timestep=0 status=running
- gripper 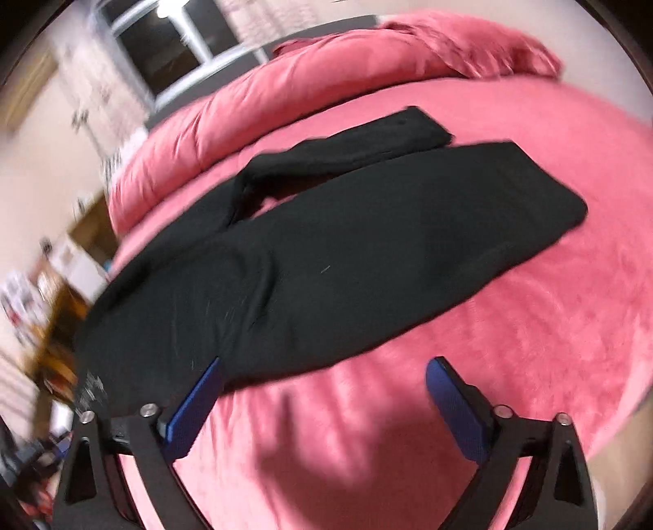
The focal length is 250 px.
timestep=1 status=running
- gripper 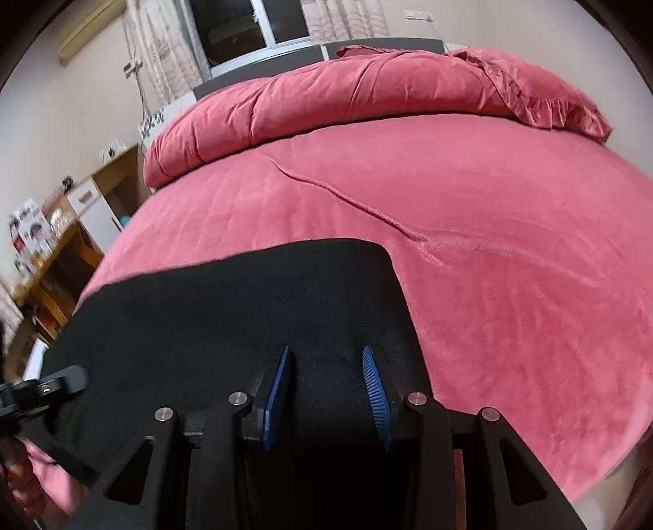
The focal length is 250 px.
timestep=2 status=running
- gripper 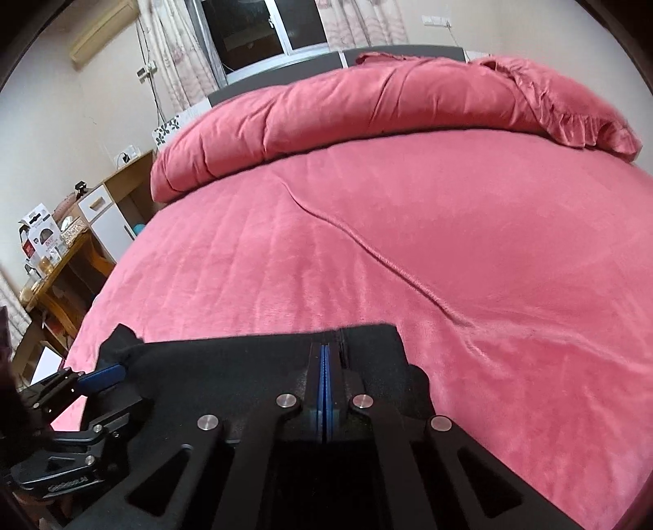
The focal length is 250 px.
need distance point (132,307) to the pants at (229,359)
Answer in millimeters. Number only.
237

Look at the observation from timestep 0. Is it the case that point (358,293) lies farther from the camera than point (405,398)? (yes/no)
yes

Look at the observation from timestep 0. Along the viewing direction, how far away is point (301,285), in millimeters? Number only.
205

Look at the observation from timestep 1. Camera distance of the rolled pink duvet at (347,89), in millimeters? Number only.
482

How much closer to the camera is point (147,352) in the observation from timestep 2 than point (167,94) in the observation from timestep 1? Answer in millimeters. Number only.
1010

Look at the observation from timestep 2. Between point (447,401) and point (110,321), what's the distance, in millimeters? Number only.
434

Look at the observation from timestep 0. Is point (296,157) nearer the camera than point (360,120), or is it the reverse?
point (296,157)

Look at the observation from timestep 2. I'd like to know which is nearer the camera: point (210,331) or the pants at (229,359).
pants at (229,359)

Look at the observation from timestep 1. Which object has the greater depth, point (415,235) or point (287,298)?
point (415,235)

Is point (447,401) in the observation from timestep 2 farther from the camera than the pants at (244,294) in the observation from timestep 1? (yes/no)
no

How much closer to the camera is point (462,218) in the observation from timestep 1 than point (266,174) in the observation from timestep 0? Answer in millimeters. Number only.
71

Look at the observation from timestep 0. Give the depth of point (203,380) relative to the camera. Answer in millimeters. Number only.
93

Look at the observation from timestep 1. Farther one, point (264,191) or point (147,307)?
point (264,191)

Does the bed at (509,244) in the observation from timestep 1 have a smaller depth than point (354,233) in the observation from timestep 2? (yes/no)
yes

